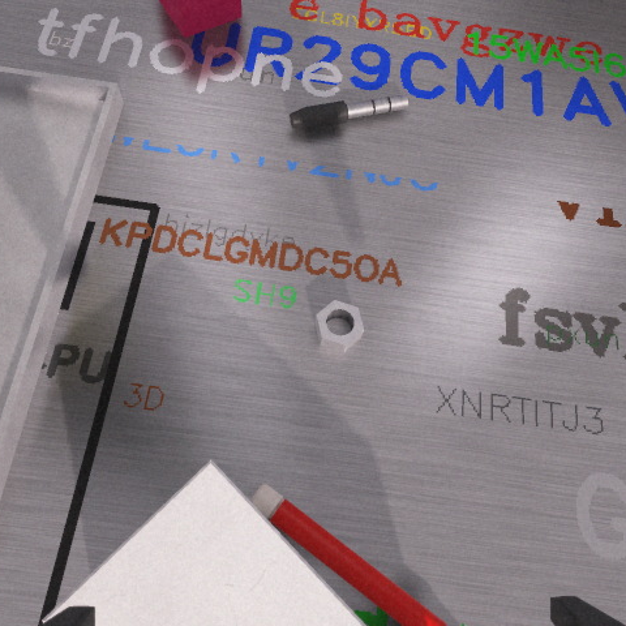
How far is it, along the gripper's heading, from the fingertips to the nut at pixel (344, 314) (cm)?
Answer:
approx. 9.7 centimetres
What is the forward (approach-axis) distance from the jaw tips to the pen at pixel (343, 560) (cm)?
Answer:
approx. 5.9 centimetres
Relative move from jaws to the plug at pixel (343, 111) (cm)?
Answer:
1.0 centimetres to the right / 15.1 centimetres up / 13.0 centimetres forward
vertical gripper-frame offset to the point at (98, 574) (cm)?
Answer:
0.1 centimetres up
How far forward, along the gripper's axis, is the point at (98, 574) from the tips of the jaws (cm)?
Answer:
approx. 1.6 centimetres
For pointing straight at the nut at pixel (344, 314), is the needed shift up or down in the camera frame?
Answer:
up
